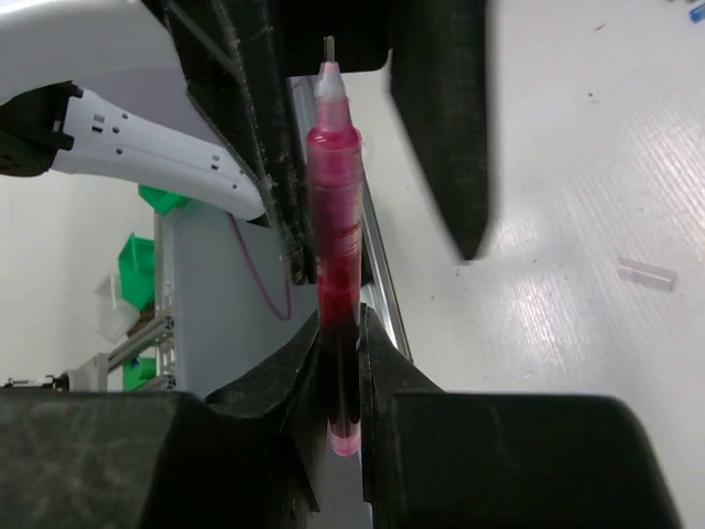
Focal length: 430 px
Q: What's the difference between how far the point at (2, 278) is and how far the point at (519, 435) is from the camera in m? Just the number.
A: 1.86
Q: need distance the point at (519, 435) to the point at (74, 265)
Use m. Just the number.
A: 2.30
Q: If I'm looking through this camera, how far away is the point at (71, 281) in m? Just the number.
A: 1.93
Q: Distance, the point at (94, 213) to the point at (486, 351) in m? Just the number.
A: 2.00
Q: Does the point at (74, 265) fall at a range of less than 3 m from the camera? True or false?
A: True.
